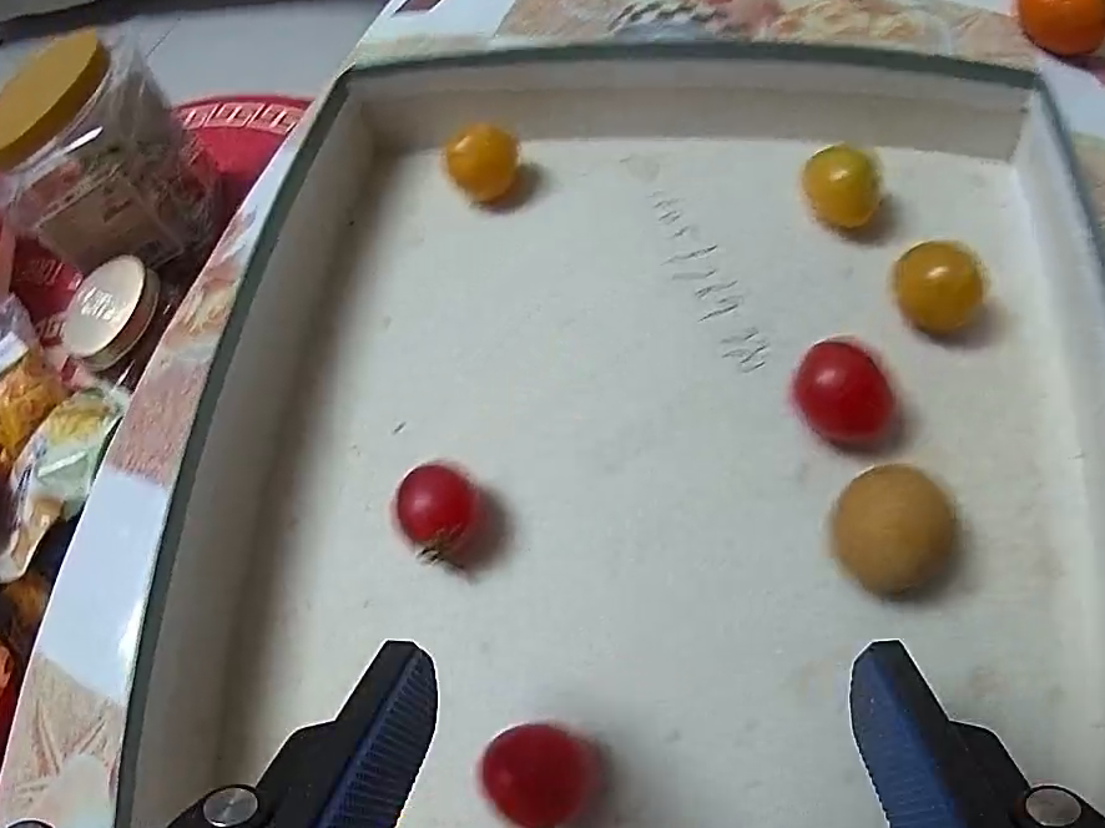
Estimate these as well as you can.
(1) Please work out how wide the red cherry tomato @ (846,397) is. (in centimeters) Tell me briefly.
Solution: Measured across, the red cherry tomato @ (846,397) comes to 2.4 cm.
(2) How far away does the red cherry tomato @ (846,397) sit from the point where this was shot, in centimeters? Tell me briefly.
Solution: Looking through the camera, the red cherry tomato @ (846,397) is about 15.8 cm away.
